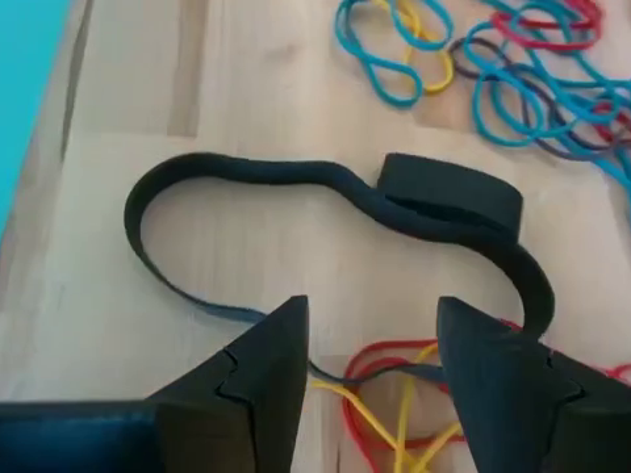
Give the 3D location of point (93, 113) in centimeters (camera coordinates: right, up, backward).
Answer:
(-8.0, 4.4, -15.8)

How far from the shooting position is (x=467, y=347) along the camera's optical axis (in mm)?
85

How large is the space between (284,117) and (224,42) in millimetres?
42

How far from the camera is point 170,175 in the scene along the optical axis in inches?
6.04

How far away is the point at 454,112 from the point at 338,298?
99 mm

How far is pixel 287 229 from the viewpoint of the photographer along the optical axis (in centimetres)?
15.4

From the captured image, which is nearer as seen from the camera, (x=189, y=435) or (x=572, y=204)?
(x=189, y=435)

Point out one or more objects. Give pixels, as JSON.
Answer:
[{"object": "dark band", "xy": [306, 210]}]

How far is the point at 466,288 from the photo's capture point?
0.157 m

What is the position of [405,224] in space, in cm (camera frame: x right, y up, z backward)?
(3.4, 0.5, -15.6)

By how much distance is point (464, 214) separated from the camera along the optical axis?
15.1 centimetres

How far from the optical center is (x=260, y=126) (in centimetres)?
16.6

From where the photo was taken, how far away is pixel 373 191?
157mm

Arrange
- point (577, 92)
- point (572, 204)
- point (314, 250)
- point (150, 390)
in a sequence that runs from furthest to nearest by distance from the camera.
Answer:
point (577, 92) > point (572, 204) > point (314, 250) > point (150, 390)

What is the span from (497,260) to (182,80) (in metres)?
0.140

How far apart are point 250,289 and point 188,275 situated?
21 millimetres

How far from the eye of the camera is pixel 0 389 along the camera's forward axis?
0.411ft

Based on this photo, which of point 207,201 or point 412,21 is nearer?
point 207,201
